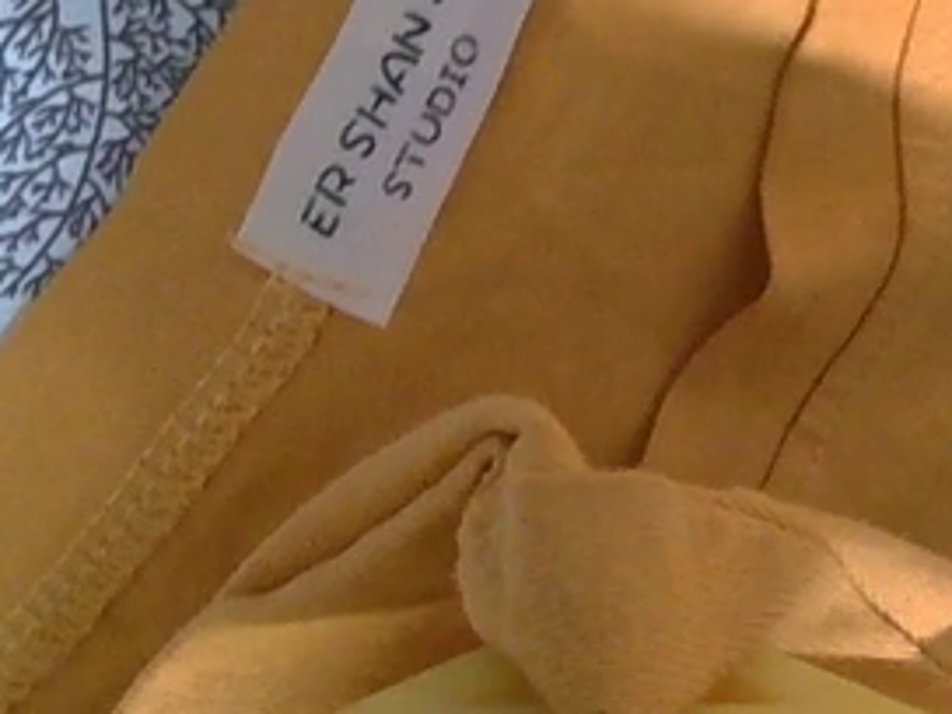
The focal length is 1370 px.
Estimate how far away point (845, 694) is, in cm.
7.8
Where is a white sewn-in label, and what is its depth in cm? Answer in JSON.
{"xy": [400, 78], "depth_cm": 12.9}
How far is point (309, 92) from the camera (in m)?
0.128
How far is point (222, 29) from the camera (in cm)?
13.5
